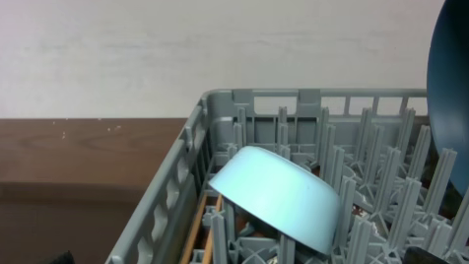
Query: Along its longest axis, how long is the white bowl located at (259, 180)? Roughly is fine.
Result: 10 centimeters
Query: How far is the brown tray located at (1, 226) from where the picture was taken? Roughly is fine.
Result: 37 centimeters
Query: Checking: how far is the white bowl located at (259, 180) from my camera right now? Roughly is fine.
Result: 24 centimeters
